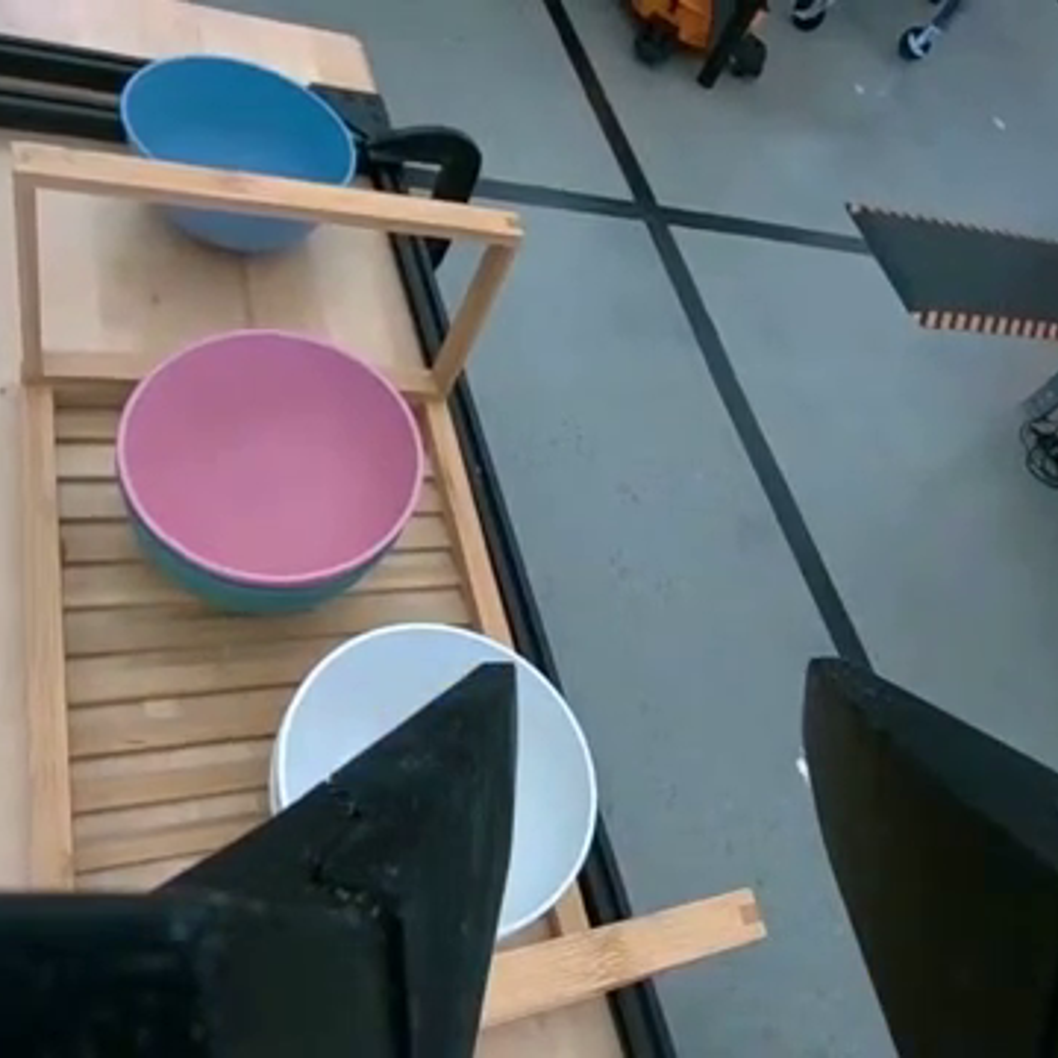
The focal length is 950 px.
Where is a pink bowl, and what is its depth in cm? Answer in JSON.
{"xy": [271, 451], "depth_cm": 52.3}
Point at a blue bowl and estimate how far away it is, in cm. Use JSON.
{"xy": [213, 113], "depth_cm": 66.4}
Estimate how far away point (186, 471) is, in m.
0.494
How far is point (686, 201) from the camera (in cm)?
250.4
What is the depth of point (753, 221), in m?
2.580
